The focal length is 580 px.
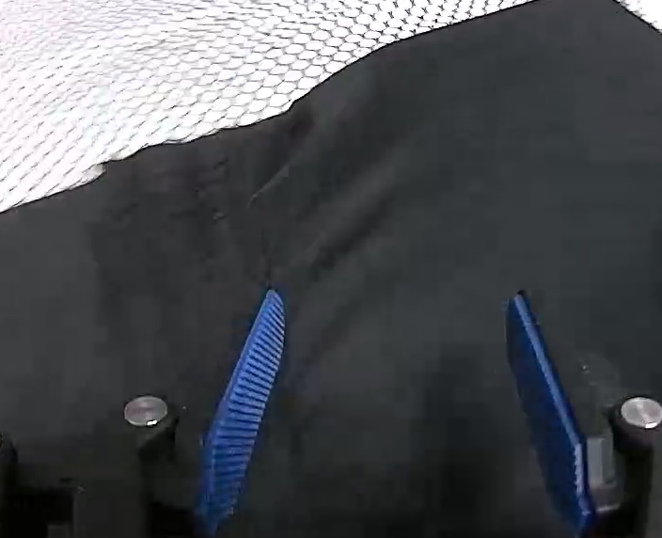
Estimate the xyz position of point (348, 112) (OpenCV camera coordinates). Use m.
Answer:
(0.006, -0.060, 0.217)

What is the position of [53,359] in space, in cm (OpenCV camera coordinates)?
(-9.1, 3.2, 17.4)

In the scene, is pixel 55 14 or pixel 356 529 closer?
pixel 356 529

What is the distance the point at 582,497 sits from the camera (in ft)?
0.22

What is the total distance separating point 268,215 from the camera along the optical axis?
197mm

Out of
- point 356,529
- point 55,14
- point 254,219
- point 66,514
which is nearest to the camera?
point 66,514

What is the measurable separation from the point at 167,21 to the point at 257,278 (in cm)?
19.6

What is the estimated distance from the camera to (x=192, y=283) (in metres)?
0.19

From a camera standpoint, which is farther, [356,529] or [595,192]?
[595,192]

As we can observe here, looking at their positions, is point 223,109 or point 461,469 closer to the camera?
point 461,469

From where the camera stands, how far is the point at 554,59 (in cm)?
24.5

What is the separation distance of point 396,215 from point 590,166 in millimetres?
83

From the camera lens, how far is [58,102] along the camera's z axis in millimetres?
258

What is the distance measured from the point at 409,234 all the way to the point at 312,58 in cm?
13.6

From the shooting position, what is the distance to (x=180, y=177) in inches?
8.19

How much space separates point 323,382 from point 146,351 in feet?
0.18

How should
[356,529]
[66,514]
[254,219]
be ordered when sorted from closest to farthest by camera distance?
[66,514], [356,529], [254,219]

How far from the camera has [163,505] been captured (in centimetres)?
7.2

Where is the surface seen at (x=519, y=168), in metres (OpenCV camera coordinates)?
(0.070, -0.036, 0.205)

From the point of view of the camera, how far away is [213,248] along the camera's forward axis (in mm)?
192

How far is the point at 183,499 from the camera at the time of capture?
72 mm

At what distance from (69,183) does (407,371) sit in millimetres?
161

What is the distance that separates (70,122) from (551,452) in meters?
0.25
